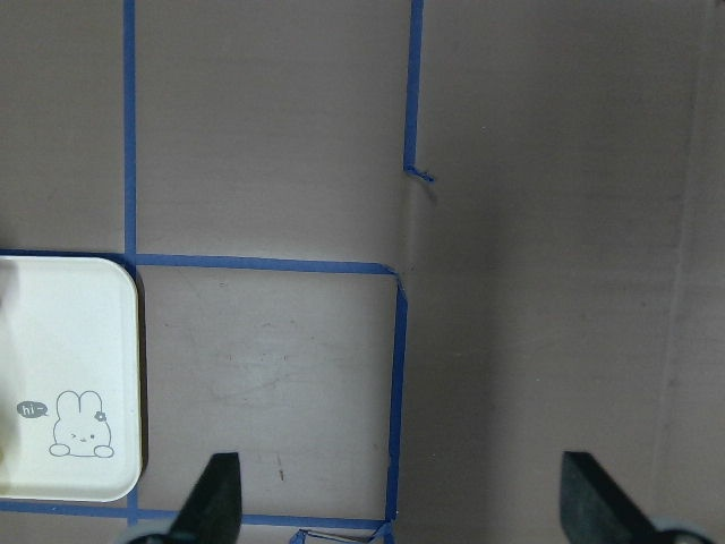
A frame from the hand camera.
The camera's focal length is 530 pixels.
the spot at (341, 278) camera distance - 464 mm
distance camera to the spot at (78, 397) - 479 mm
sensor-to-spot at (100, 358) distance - 474 mm
